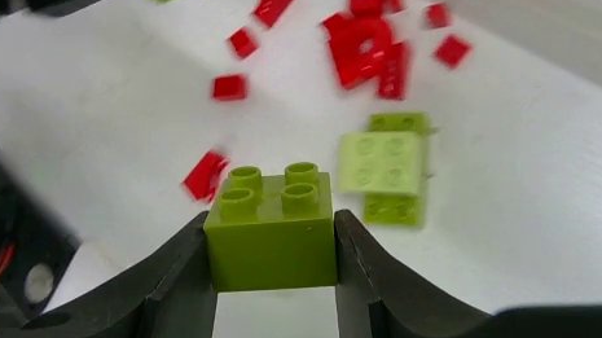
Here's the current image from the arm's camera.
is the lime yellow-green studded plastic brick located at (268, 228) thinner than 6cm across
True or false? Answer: True
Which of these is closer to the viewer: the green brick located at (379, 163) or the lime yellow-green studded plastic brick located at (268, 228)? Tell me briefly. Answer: Pretty sure it's the lime yellow-green studded plastic brick.
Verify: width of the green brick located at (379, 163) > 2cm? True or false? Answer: True
